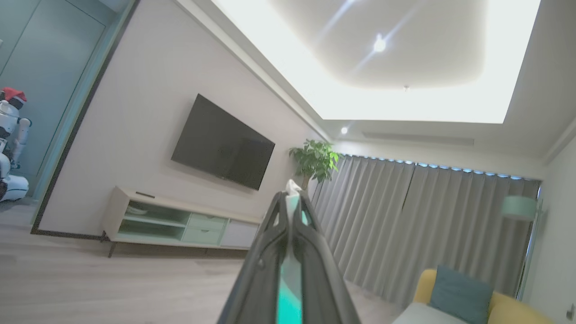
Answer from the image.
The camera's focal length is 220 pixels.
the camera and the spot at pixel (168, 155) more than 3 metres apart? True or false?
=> False.
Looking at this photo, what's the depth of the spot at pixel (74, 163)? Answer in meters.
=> Around 1.7 metres.
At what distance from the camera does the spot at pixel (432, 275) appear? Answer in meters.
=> Around 2.2 metres.
